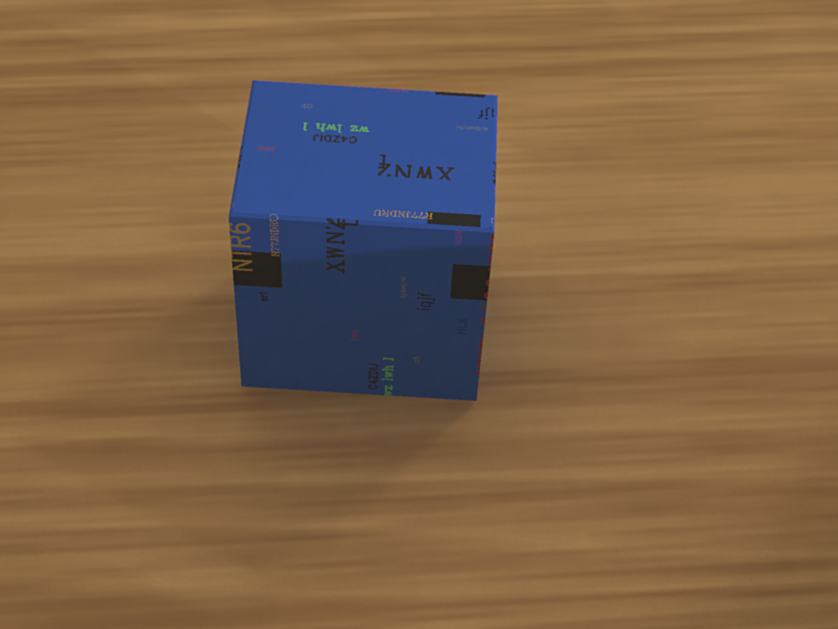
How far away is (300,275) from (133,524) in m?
0.075

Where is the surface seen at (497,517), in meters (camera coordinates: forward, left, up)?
(0.405, -0.020, -0.051)

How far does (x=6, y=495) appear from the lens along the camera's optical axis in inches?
15.90

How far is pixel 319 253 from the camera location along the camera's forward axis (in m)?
0.387

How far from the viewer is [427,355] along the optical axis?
41.4 cm

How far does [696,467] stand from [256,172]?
0.451 feet

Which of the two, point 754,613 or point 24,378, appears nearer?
point 754,613

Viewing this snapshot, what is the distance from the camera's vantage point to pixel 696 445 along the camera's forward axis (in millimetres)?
422

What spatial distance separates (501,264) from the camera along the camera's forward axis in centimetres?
46.2

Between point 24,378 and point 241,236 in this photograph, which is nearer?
point 241,236

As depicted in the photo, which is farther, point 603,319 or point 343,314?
point 603,319

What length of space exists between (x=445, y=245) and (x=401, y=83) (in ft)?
0.463

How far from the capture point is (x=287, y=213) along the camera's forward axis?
0.379 m

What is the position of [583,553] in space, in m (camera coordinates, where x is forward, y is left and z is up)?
(0.399, -0.041, -0.060)

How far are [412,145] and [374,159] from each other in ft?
0.035

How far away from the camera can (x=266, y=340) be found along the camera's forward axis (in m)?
0.413

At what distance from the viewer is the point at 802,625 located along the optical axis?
0.388 m
